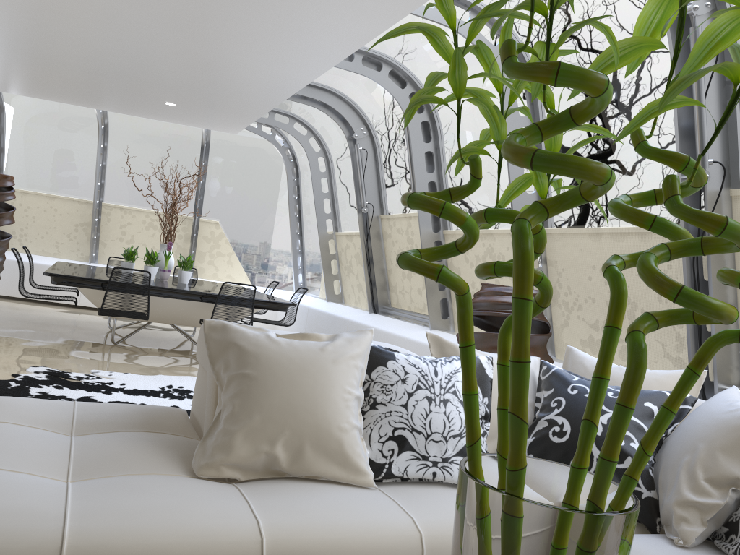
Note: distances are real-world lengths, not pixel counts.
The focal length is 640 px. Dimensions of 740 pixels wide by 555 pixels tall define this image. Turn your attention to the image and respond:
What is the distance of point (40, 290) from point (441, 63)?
7491 mm

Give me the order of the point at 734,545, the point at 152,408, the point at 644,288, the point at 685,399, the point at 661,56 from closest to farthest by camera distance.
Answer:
the point at 734,545
the point at 685,399
the point at 152,408
the point at 661,56
the point at 644,288

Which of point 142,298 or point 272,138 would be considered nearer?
point 142,298

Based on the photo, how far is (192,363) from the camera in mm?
6691

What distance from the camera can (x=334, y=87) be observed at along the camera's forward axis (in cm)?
728

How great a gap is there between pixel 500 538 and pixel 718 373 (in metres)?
3.47

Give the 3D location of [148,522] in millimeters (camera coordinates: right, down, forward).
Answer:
(-537, 595, 1554)

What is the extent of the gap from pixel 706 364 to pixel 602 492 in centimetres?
20

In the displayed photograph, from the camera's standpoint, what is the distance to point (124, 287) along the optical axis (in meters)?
5.91

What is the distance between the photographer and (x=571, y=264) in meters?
4.78

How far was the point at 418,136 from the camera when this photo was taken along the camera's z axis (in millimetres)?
6290

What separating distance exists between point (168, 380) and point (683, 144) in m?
4.34

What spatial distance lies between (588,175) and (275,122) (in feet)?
28.2

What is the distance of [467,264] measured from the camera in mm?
6104

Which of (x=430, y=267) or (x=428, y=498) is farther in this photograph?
(x=428, y=498)

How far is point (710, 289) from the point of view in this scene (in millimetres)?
3559

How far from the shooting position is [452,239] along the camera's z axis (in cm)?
628

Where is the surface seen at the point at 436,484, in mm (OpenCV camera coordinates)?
(221, 691, 2138)

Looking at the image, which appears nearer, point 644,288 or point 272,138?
point 644,288

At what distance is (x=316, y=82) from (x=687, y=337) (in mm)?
5005

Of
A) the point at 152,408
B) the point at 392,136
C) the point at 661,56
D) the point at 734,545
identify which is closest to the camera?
the point at 734,545

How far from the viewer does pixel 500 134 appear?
2.85 feet

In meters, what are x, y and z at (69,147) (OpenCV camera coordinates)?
(-4.72, -2.03, 10.05)
